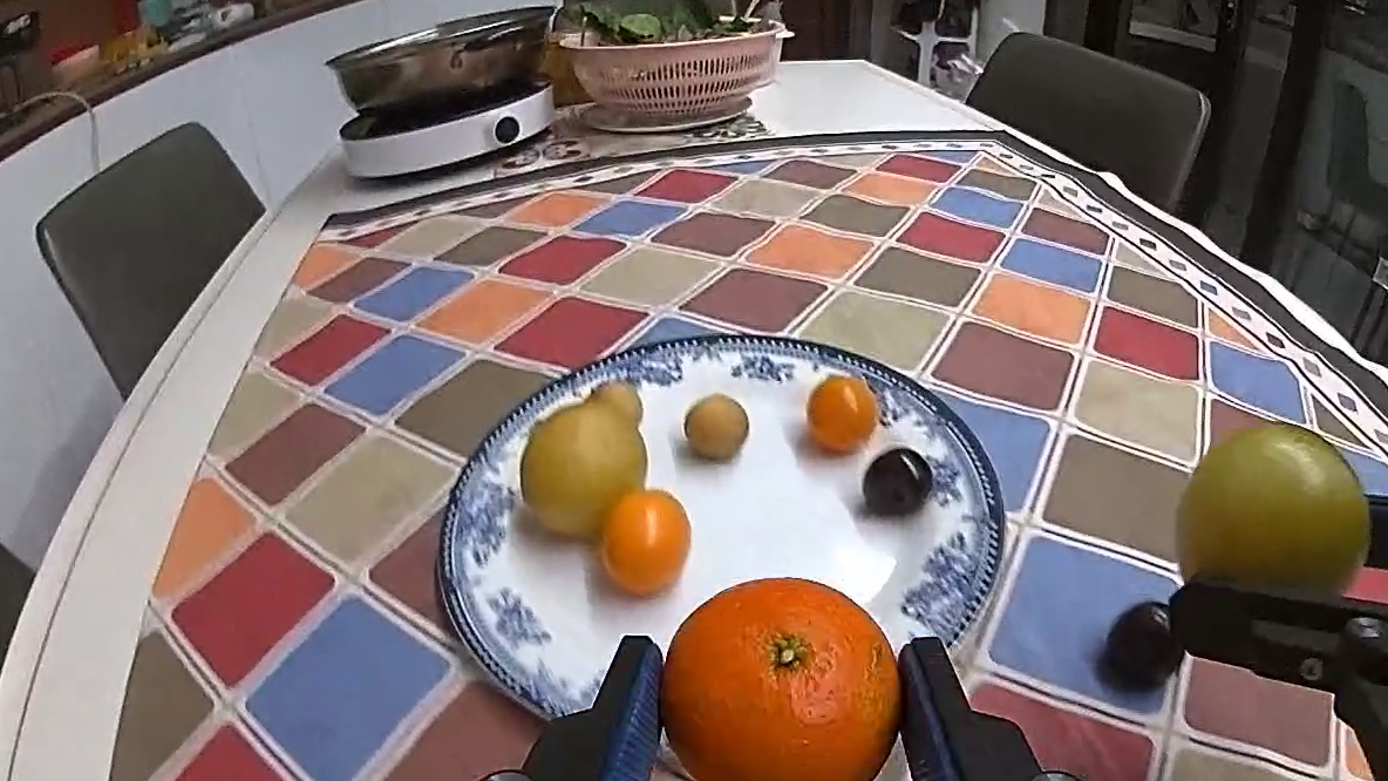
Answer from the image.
Input: If this photo were rotated a quarter turn counterclockwise, would the yellow-green fruit at pixel (583, 464) end up below or above the dark plum?
Output: below
Input: If a cursor moved straight across the picture from left to right, would it pass the brown fruit at pixel (716, 427) before the dark plum?
Output: yes
Input: If pixel rows were numbered from the bottom of the photo upward, which of the dark plum or the yellow-green fruit at pixel (583, 464) would sit on a higher-numbered row?
Output: the yellow-green fruit
